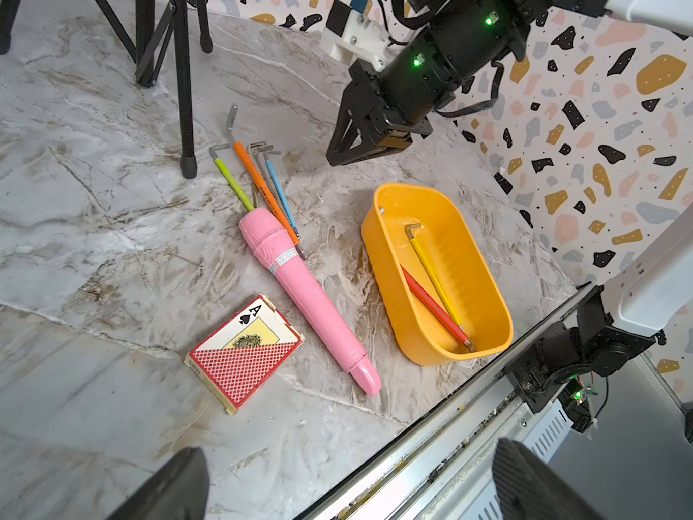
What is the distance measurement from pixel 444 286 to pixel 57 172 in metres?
0.486

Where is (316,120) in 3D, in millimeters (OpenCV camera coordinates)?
(-50, -219, 575)

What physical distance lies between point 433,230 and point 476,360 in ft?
0.655

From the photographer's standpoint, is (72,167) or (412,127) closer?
(412,127)

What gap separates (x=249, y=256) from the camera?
1.291ft

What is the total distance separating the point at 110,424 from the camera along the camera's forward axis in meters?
0.268

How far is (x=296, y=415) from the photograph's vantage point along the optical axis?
1.093 feet

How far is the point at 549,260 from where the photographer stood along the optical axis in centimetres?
71.5

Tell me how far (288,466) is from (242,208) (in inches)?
10.59

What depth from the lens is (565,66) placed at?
69.9 centimetres

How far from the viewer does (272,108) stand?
1.770 feet

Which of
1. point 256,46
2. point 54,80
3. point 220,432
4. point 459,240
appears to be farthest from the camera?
point 256,46

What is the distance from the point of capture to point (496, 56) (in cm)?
28.3

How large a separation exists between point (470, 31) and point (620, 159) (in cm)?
60.2

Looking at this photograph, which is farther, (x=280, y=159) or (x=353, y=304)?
(x=280, y=159)

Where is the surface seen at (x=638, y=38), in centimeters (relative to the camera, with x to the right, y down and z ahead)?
(52.8, -37.4, 60.6)

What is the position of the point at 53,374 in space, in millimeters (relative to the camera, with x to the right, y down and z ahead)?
(-226, 83, 268)

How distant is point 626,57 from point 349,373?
29.21 inches

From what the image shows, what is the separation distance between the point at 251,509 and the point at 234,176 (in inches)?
13.31

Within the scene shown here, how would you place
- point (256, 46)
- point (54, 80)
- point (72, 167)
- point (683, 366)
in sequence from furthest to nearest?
point (683, 366) > point (256, 46) > point (54, 80) > point (72, 167)

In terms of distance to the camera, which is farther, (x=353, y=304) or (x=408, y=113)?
(x=353, y=304)

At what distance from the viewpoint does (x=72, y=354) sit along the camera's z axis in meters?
0.278

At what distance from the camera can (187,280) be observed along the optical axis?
1.146 feet
